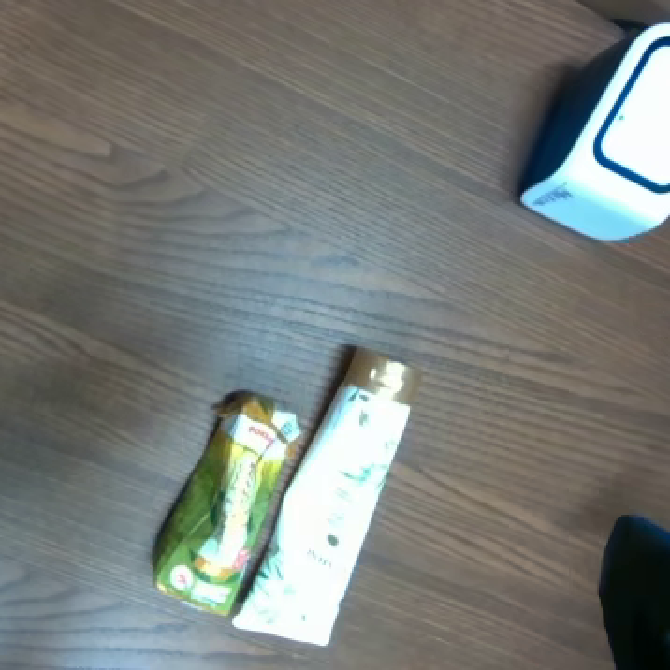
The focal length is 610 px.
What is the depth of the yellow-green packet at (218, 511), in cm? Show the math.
Physical size ≈ 13.7 cm
Opposite edges: (184, 599), (263, 397)
Size in the image = √((263 − 184)² + (599 − 397)²) = 217 px
Depth = focal length × physical size / size in the image = 610 × 13.7 / 217 = 38.5 cm
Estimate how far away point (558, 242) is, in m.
0.466
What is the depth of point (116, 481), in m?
0.410
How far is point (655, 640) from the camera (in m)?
0.073
